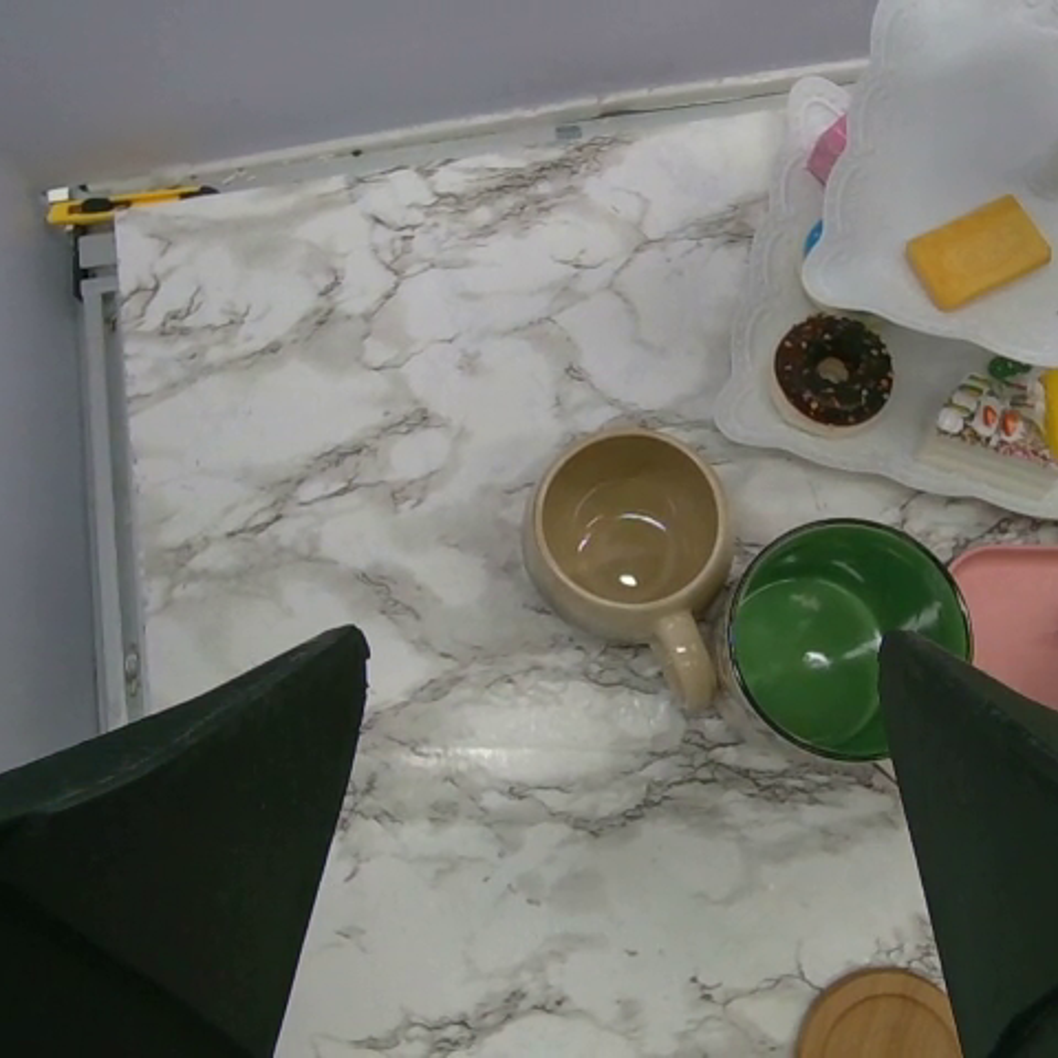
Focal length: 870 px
Prompt: Suppose a light puff of air blows the beige mug seen at (624, 530) slightly toward the camera's right. Do the beige mug seen at (624, 530) and the biscuit seen at (979, 250) end up closer together or further apart?
Response: closer together

Prompt: If I add a logo on one half, which half makes it overlap the biscuit seen at (979, 250), right or left?
Response: right

Prompt: To back away from the donut seen at (834, 364), should the gripper move toward the right or left side of the image?
Response: left

Prompt: If I put my fingers on the left side of the donut seen at (834, 364), from the camera's view, are they between the donut seen at (834, 364) and the beige mug seen at (624, 530)?
Response: yes

Prompt: With y pointing up, when moving the mouse from the beige mug seen at (624, 530) to the biscuit seen at (979, 250), is the vertical offset positive or negative?
Response: positive

